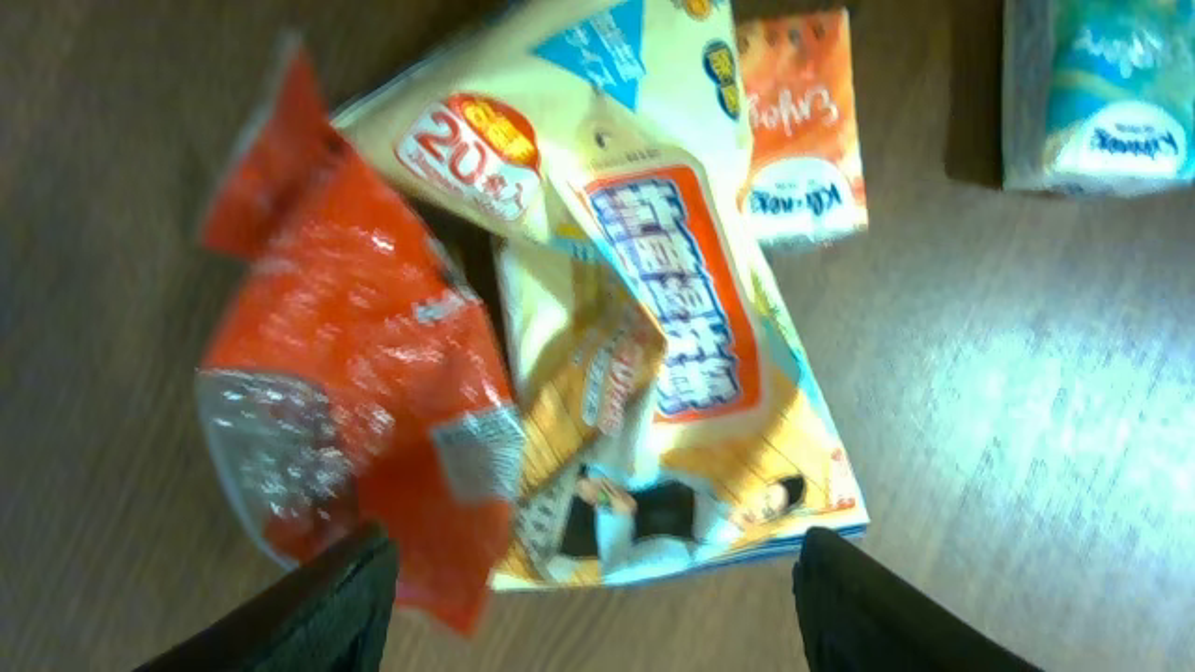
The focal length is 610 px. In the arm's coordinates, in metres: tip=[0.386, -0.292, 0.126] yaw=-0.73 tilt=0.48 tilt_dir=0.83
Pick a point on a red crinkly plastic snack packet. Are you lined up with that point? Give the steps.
Red crinkly plastic snack packet: pixel (359, 413)
Going straight down, the gripper lands at: (592, 459)
Offset right in the picture ≈ -0.064 m
Offset up in the picture ≈ 0.016 m
Picture right, in the arm's axes = (cos(yaw), sin(yaw)) = (cos(-0.73), sin(-0.73)) = (0.745, -0.667)
Picture up, in the arm's axes = (-sin(yaw), cos(yaw)) = (0.667, 0.745)
Move = offset right × picture right + offset up × picture up = -0.064 × (0.745, -0.667) + 0.016 × (0.667, 0.745) = (-0.037, 0.055) m
Target = tip + move = (0.386, -0.292) + (-0.037, 0.055) = (0.349, -0.237) m
Distance to move = √((-0.037)² + 0.055²) = 0.066 m
Lined up (within 0.02 m)? 0.066 ≥ 0.02, so no
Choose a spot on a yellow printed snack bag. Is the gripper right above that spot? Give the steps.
Yellow printed snack bag: pixel (566, 129)
Going straight down, the gripper lands at: (592, 459)
Offset right in the picture ≈ -0.008 m
Offset up in the picture ≈ 0.097 m
Picture right, in the arm's axes = (cos(yaw), sin(yaw)) = (cos(-0.73), sin(-0.73)) = (0.745, -0.667)
Picture up, in the arm's axes = (-sin(yaw), cos(yaw)) = (0.667, 0.745)
Move = offset right × picture right + offset up × picture up = -0.008 × (0.745, -0.667) + 0.097 × (0.667, 0.745) = (0.059, 0.078) m
Target = tip + move = (0.386, -0.292) + (0.059, 0.078) = (0.445, -0.214) m
Distance to move = √(0.059² + 0.078²) = 0.098 m
Lined up (within 0.02 m)? 0.098 ≥ 0.02, so no
